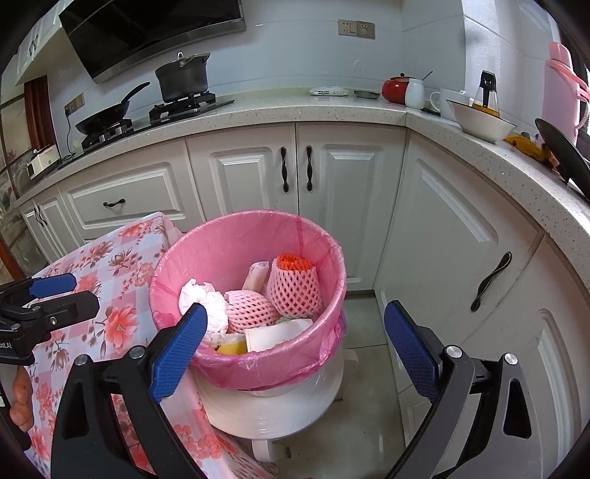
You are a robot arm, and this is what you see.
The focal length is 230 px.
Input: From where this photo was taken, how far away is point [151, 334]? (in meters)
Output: It's roughly 0.250 m from the lens.
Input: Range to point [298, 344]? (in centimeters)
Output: I'd estimate 17.9 cm.
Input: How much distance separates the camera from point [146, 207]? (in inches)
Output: It's 25.5 in away.
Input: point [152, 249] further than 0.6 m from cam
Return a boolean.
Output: false
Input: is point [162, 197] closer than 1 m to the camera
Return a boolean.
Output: true
